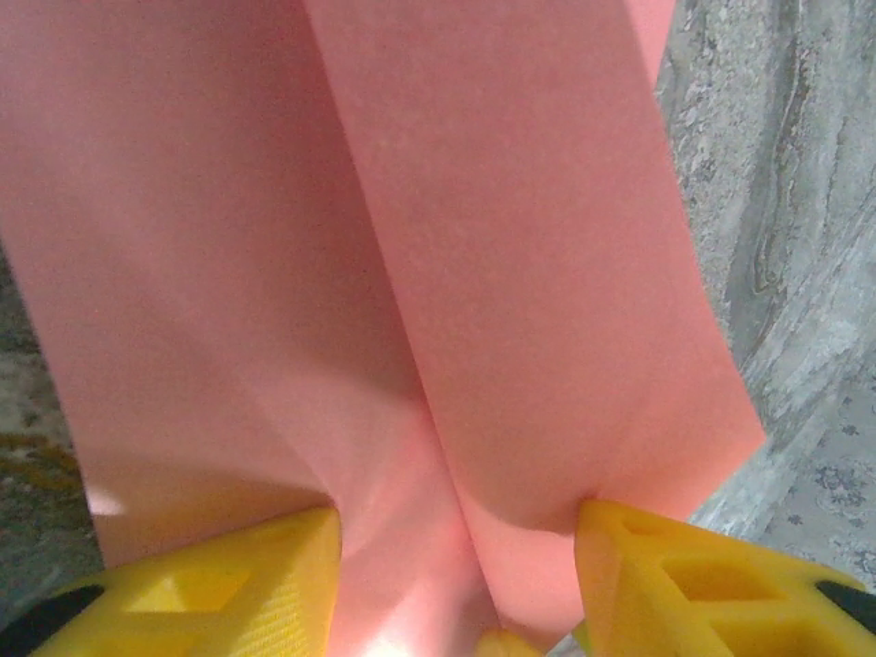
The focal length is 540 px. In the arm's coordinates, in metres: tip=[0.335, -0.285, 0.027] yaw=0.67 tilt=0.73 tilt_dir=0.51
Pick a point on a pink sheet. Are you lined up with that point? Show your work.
Pink sheet: at (196, 211)
Going straight down, the gripper lands at: (422, 503)
Gap right in the picture ≈ -0.025 m
Gap up in the picture ≈ 0.060 m
Picture right, in the arm's axes = (cos(yaw), sin(yaw)) = (cos(0.67), sin(0.67)) = (0.784, 0.621)
Picture up, in the arm's axes = (-sin(yaw), cos(yaw)) = (-0.621, 0.784)
Move = gap right × picture right + gap up × picture up = -0.025 × (0.784, 0.621) + 0.060 × (-0.621, 0.784) = (-0.057, 0.032) m
New position = tip + move = (0.335, -0.285) + (-0.057, 0.032) = (0.278, -0.253) m
Length of the move = √((-0.057)² + 0.032²) = 0.065 m
Lined up (within 0.02 m)? 0.065 ≥ 0.02, so no
